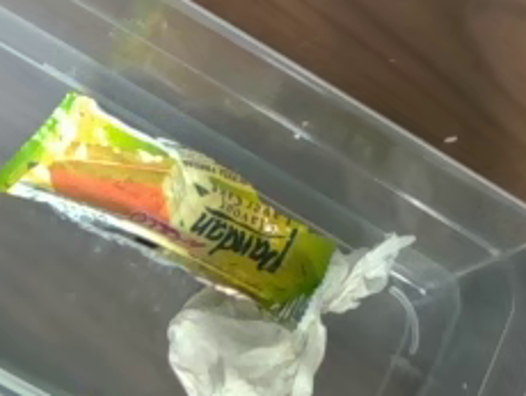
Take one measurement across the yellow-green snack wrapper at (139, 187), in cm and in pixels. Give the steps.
True span ≈ 13.5 cm
Edge pixels: (31, 137), (326, 273)
Span in the image = √((326 − 31)² + (273 − 137)²) = 325 px
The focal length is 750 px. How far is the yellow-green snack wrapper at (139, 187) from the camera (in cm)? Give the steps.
Distance from the camera = focal length × true span ÷ span in the image = 750 × 13.5 ÷ 325 = 31.2 cm
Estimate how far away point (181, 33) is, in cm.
25.6
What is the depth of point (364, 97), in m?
0.37
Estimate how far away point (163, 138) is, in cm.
31.7
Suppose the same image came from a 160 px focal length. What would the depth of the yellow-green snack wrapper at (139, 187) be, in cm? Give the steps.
Distance from the camera = focal length × true span ÷ span in the image = 160 × 13.5 ÷ 325 = 6.6 cm
